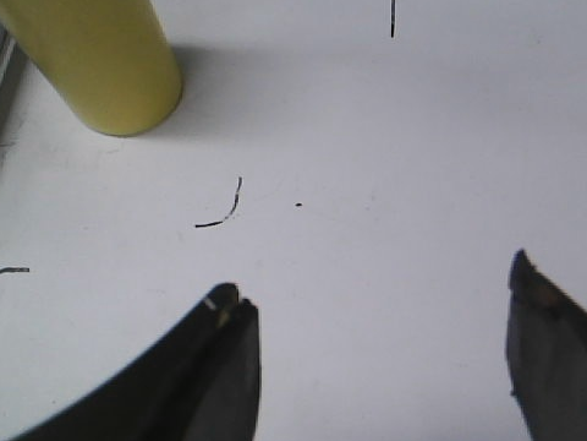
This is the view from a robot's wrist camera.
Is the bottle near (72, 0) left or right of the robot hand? left
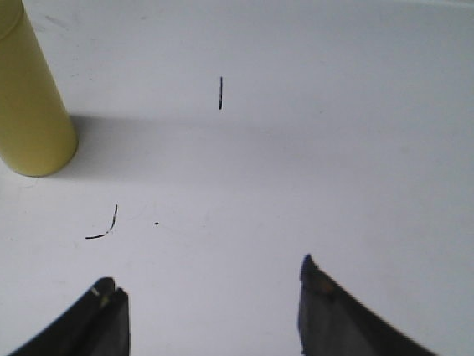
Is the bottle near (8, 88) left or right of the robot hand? left
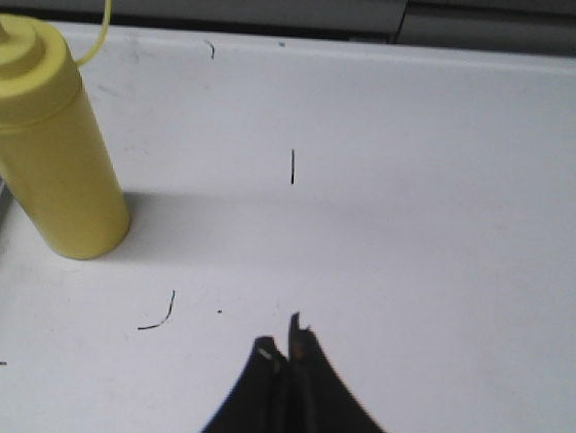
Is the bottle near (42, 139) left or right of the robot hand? left
